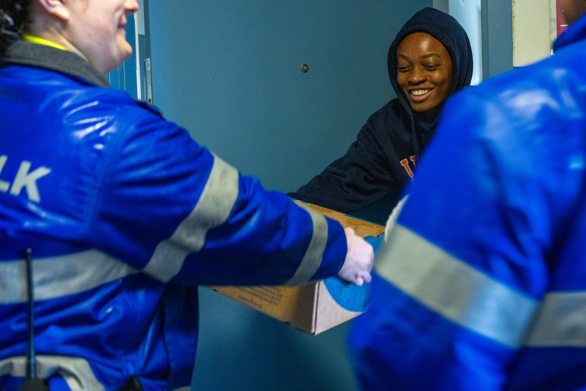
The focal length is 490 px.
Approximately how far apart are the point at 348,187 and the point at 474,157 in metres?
1.13

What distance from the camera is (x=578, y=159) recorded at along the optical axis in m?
0.36

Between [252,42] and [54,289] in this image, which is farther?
[252,42]

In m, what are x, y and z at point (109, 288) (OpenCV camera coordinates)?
(-0.26, 0.13, 0.70)

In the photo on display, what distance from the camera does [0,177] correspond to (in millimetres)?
651

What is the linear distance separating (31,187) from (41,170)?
0.08 feet

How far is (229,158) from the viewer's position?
1.66 meters

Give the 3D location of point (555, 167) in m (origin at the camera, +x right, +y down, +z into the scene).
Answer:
(0.20, -0.02, 0.37)

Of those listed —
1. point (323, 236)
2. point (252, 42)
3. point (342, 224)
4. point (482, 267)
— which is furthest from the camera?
point (252, 42)

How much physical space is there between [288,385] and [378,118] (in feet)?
3.24

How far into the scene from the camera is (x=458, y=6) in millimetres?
1693

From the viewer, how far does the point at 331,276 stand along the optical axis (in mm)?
929

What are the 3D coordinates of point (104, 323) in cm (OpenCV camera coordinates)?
(-27, 18, 69)

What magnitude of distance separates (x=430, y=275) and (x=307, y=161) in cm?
134

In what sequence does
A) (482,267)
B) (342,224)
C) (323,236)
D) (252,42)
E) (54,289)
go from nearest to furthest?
(482,267) → (54,289) → (323,236) → (342,224) → (252,42)

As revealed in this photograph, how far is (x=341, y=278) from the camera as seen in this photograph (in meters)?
1.04

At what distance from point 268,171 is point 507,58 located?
839mm

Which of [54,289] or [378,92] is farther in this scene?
[378,92]

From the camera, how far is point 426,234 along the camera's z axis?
0.40 metres

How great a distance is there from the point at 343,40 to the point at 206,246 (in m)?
1.18

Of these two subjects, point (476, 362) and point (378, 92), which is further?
point (378, 92)

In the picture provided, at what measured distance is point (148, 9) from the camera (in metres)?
1.52

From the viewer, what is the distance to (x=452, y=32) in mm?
1432
